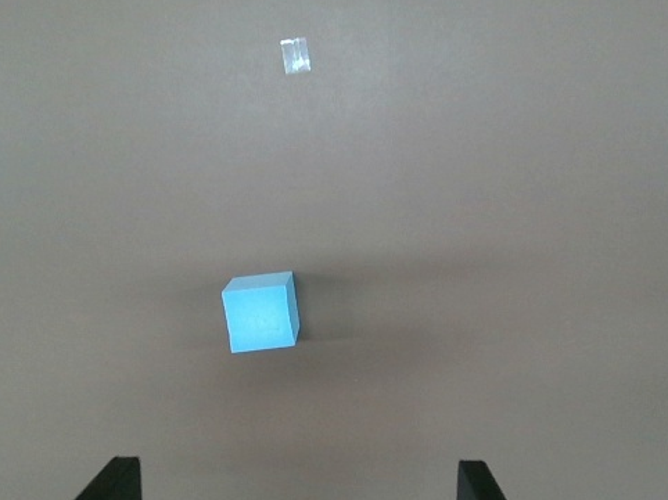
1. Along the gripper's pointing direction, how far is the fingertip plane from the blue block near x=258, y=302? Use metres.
0.331 m
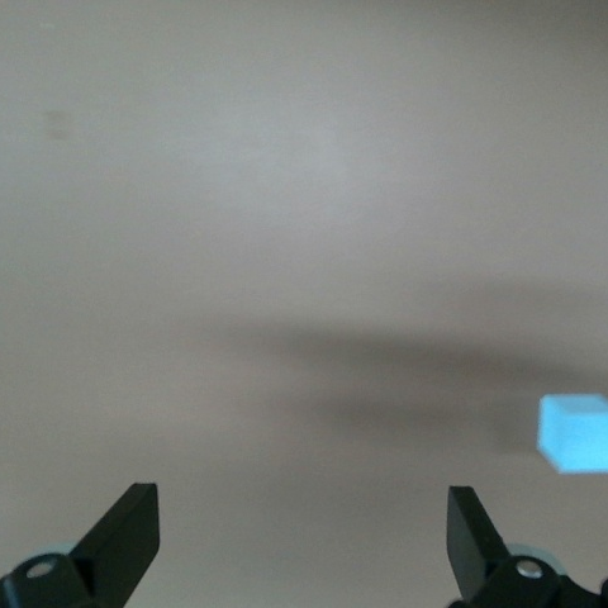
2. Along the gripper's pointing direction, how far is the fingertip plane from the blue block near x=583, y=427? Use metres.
0.325 m
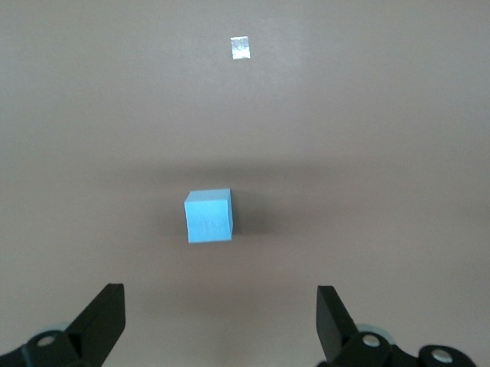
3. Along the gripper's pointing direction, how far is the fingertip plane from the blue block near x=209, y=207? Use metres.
0.285 m
